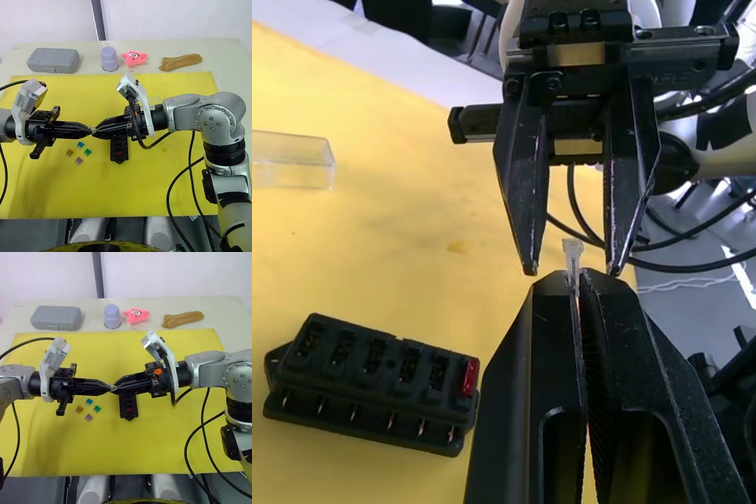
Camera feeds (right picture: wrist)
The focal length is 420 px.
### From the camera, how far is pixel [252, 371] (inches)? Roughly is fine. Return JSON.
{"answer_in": 8}

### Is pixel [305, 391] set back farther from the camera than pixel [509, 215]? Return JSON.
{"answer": true}

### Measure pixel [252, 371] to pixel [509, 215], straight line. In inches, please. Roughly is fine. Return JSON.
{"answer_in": 6}

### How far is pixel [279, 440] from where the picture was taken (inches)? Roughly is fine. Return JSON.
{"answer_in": 7}

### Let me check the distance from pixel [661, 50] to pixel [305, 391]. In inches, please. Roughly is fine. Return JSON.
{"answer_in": 8}

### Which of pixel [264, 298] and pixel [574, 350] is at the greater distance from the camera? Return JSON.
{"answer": "pixel [264, 298]"}

